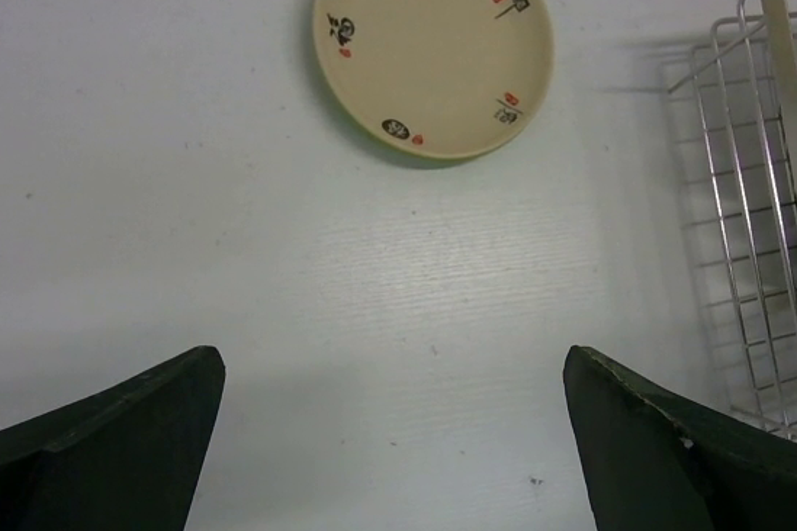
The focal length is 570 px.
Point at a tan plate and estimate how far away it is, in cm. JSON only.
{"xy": [434, 34], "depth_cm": 35.5}
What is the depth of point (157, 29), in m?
0.324
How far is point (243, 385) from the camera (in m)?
0.328
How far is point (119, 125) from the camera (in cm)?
31.8
